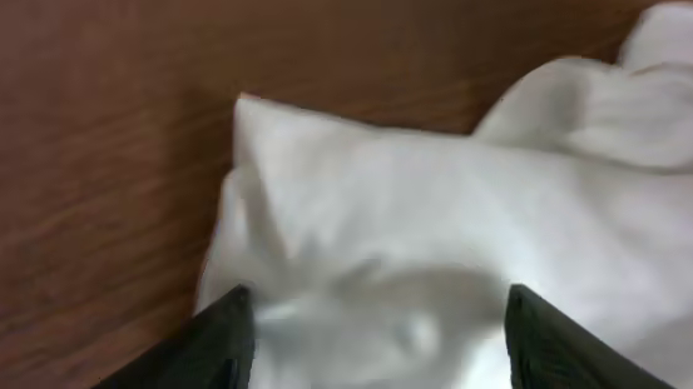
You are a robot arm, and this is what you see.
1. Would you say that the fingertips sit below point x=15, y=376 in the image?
No.
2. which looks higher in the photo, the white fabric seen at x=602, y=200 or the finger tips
The white fabric seen at x=602, y=200 is higher in the photo.
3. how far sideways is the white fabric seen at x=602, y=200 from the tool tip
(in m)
0.067 m right, more or less.
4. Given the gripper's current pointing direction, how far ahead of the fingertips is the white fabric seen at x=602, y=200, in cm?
Approximately 3.4 cm.
